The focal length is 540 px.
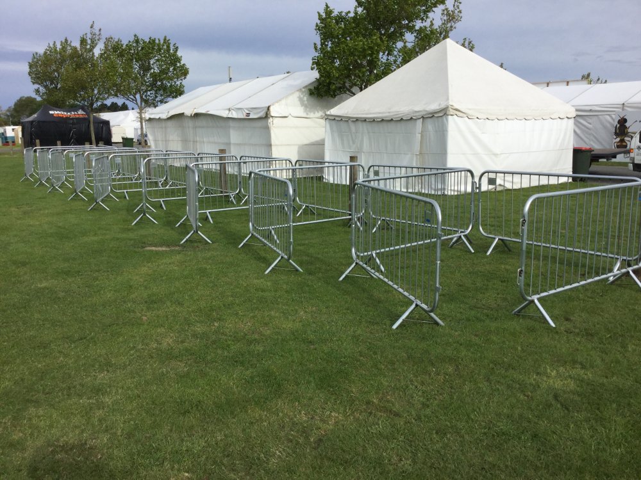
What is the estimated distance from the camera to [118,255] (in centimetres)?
880

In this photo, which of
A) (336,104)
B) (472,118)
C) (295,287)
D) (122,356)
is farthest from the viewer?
(336,104)

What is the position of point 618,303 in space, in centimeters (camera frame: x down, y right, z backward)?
(73, 340, -616)

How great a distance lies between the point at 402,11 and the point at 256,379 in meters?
20.9

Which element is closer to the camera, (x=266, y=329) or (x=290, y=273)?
(x=266, y=329)

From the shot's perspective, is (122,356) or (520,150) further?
(520,150)

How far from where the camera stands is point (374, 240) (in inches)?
369

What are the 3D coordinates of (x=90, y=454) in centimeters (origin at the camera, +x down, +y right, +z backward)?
(140, -151, -352)

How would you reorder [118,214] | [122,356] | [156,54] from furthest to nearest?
[156,54]
[118,214]
[122,356]

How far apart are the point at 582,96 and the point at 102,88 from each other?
102 feet

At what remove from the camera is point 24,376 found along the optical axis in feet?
14.9

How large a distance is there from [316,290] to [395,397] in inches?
109

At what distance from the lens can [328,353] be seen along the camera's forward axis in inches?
194

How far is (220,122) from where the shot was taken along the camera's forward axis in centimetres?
2392

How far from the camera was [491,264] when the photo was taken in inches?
311

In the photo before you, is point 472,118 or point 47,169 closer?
point 472,118

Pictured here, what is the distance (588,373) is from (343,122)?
1495 centimetres

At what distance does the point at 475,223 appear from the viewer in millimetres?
10875

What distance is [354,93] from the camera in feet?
75.1

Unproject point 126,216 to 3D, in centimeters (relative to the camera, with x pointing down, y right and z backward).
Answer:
(-55, -454, -1262)

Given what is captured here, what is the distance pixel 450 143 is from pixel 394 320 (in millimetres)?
10365

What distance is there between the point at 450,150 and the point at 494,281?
8682 mm

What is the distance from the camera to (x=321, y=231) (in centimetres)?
1059
